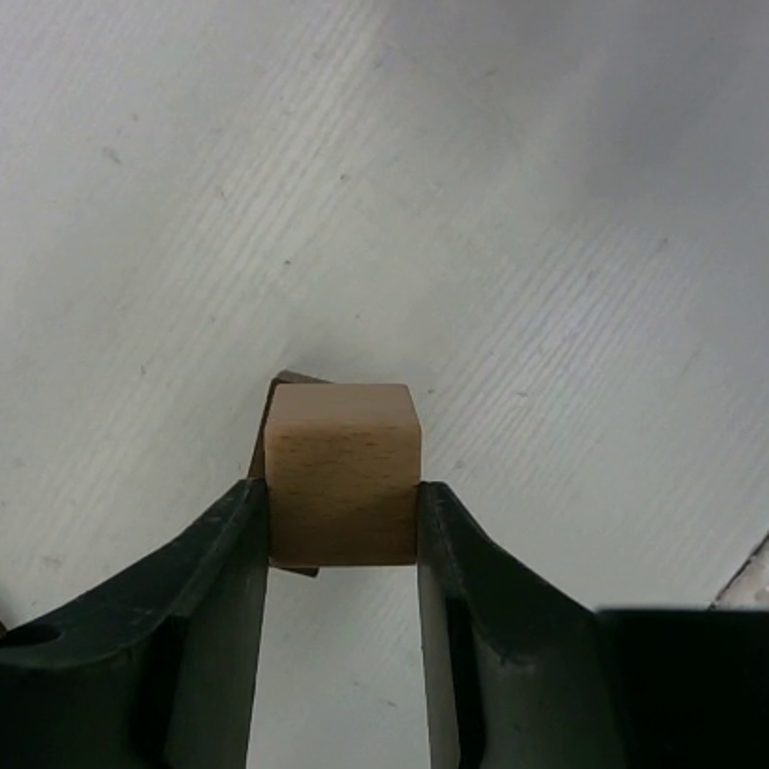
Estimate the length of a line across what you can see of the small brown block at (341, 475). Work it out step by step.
Actual span: about 3.0 cm
Edges: (266, 475), (420, 475)
Span in the image = 420 - 266 = 154 px
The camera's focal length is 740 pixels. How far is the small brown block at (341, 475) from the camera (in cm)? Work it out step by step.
Distance from the camera = focal length * actual span / span in the image = 740 * 3.0 / 154 = 14.4 cm
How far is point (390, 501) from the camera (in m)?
0.145
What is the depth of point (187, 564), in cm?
9.8
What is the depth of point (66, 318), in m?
0.253
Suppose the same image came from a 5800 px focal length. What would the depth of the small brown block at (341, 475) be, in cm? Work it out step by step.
Distance from the camera = focal length * actual span / span in the image = 5800 * 3.0 / 154 = 113.0 cm
